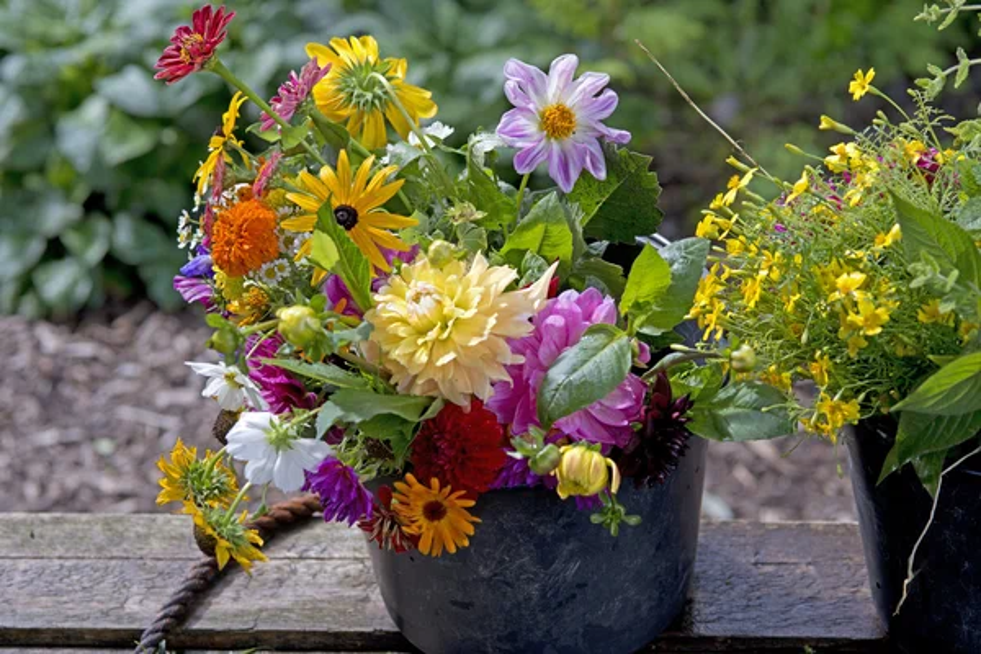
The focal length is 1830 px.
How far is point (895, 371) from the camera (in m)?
1.34
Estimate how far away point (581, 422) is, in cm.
133.5
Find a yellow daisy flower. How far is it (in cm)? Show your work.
Location: (352, 208)
Edge pixels: (298, 183), (411, 226)
Span in the image = √((411 − 298)² + (226 − 183)²) = 121 px
Physical span ≈ 8.9 cm
Distance from the camera = focal length × physical span ÷ span in the image = 1830 × 8.9 ÷ 121 = 134.6 cm
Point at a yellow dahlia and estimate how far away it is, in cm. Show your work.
Location: (452, 326)
Edge pixels: (368, 353), (546, 293)
Span in the image = √((546 − 368)² + (353 − 293)²) = 188 px
Physical span ≈ 13.2 cm
Distance from the camera = focal length × physical span ÷ span in the image = 1830 × 13.2 ÷ 188 = 128.5 cm
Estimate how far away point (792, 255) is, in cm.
135.9
